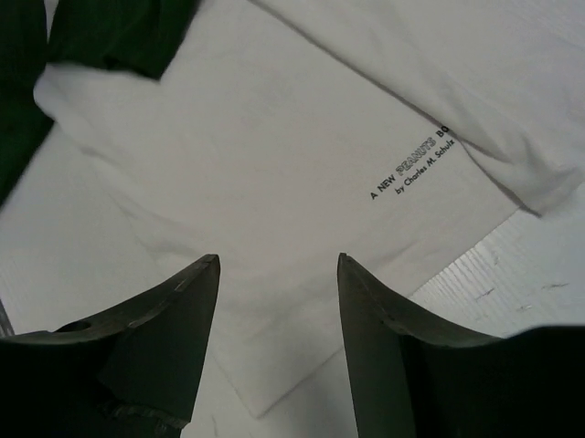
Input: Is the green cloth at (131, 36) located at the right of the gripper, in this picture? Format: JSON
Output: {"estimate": false}
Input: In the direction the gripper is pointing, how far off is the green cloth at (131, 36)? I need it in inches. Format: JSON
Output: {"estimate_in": 11.6}
